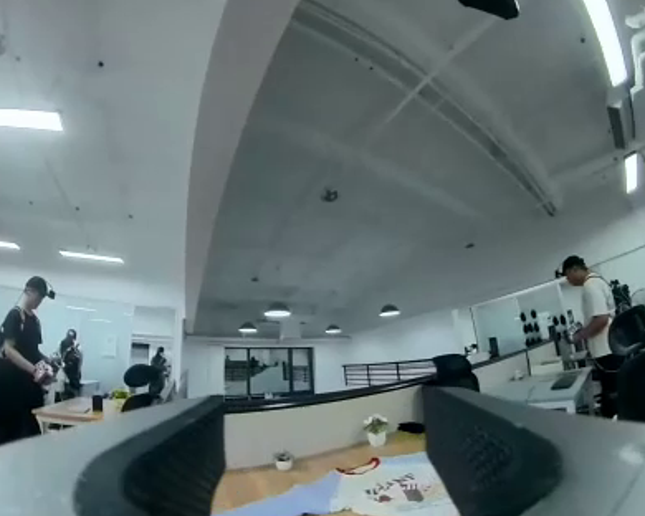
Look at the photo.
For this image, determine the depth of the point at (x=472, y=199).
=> 3.01 m
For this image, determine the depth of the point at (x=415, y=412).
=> 1.18 m
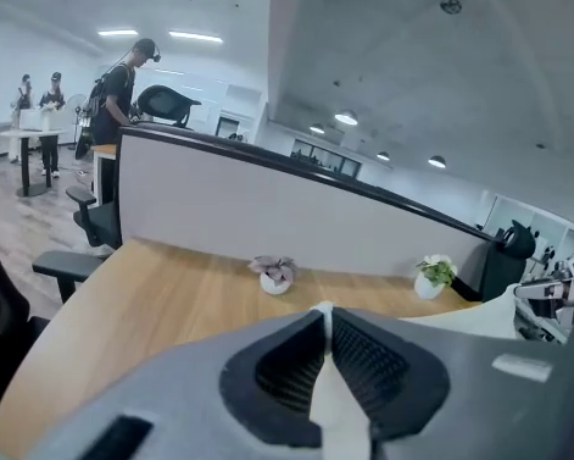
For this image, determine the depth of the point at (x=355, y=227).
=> 0.44 m
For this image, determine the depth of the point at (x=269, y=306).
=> 0.33 m
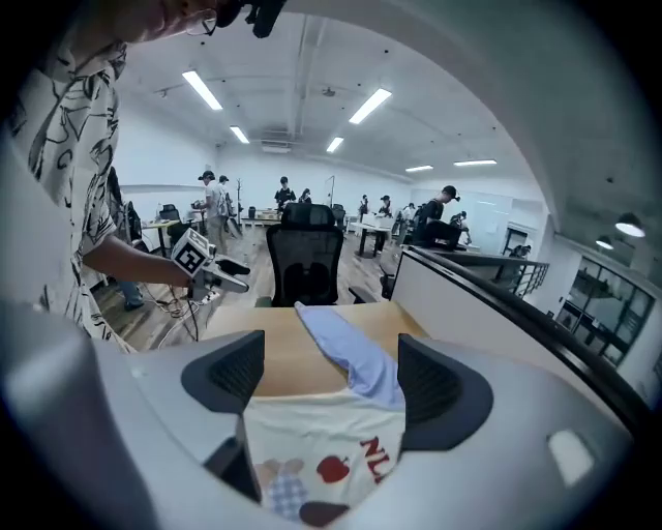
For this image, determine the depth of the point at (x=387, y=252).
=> 4.09 m
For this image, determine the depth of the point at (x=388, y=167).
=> 4.52 m
